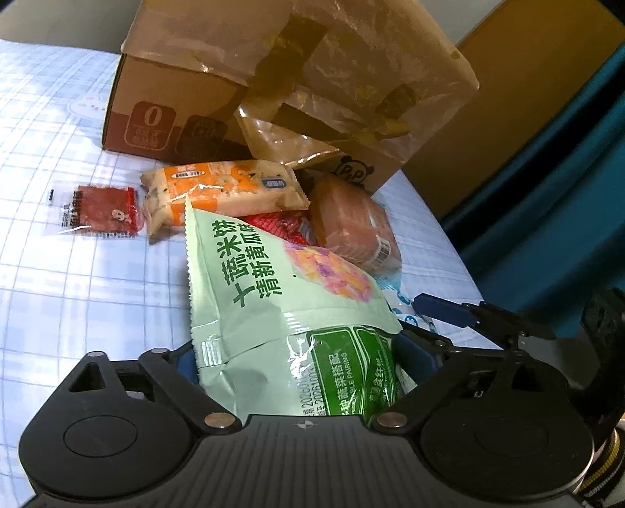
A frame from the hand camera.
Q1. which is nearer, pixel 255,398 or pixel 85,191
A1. pixel 255,398

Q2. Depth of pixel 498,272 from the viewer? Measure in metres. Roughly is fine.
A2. 0.67 metres

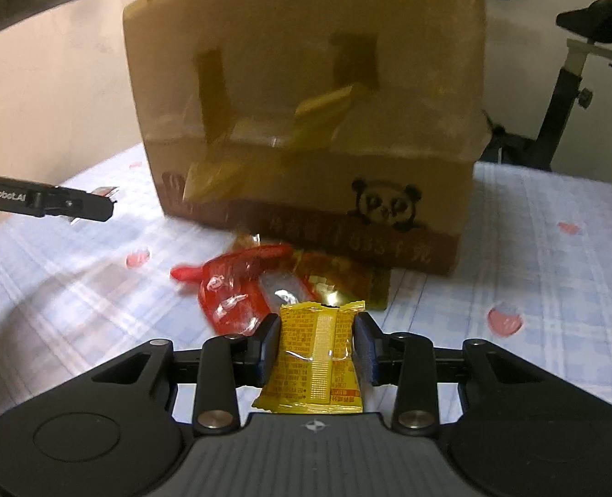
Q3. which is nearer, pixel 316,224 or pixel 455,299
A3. pixel 455,299

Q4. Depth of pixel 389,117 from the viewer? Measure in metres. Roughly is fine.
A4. 0.18 metres

